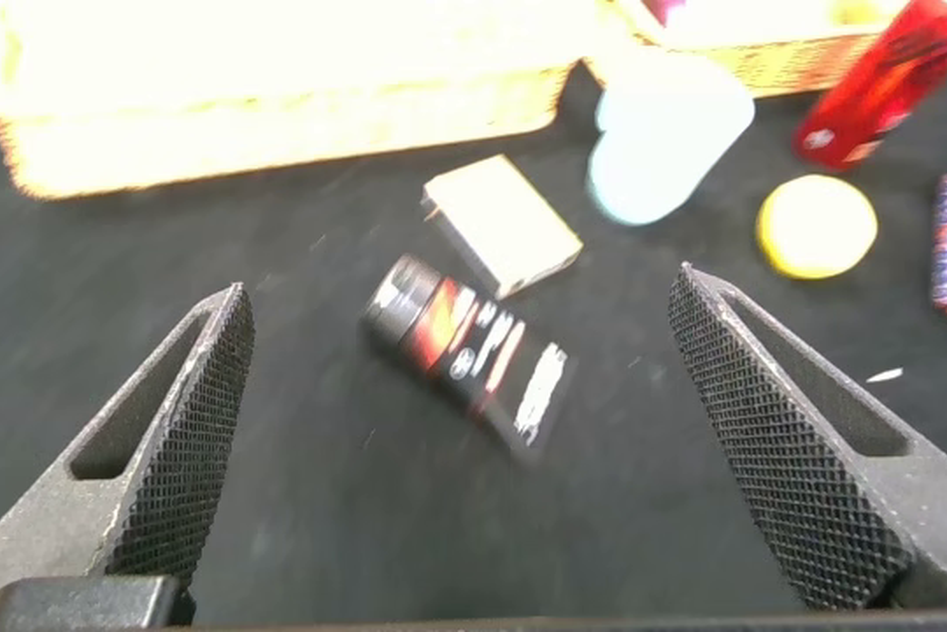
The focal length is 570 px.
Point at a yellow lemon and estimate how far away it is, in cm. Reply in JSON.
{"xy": [818, 222], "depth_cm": 39.3}
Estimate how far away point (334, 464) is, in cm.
30.1
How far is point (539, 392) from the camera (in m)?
0.328
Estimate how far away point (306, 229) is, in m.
0.383
